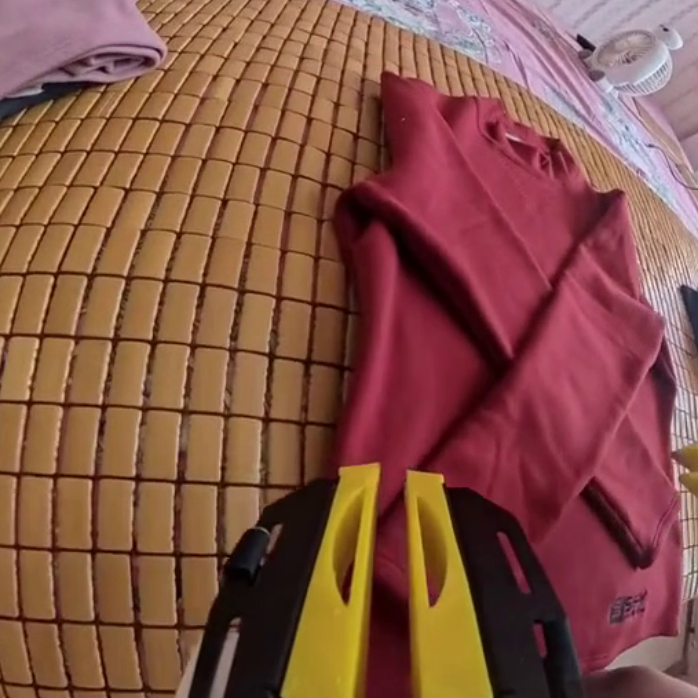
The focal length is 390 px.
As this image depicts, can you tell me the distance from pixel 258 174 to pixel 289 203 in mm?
37

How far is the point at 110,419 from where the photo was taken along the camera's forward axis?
19.6cm

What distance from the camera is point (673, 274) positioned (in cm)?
58.1

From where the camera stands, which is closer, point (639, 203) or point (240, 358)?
point (240, 358)

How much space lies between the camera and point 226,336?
0.24 m

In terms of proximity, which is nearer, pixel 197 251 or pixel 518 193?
pixel 197 251

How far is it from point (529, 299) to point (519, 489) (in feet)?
0.59

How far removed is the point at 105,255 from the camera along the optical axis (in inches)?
8.99

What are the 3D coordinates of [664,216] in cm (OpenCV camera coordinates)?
(65.9, -34.6, 67.6)

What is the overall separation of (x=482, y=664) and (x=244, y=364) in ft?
0.68

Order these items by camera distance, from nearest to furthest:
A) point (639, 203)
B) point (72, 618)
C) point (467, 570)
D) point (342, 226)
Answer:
point (467, 570)
point (72, 618)
point (342, 226)
point (639, 203)

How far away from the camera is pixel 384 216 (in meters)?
0.29

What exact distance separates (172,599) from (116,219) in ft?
0.79

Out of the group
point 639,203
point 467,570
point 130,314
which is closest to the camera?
point 467,570

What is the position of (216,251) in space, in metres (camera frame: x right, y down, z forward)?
(-0.087, -0.067, 0.255)

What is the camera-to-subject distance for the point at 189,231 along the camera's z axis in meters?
0.26

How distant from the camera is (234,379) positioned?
0.749 ft

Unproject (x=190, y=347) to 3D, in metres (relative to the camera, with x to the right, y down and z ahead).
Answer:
(-0.094, -0.005, 0.228)

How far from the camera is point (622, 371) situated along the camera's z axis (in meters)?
0.35

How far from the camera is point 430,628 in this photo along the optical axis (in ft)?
0.20

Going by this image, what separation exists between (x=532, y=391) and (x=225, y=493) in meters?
0.24

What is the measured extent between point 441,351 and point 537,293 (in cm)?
14.8
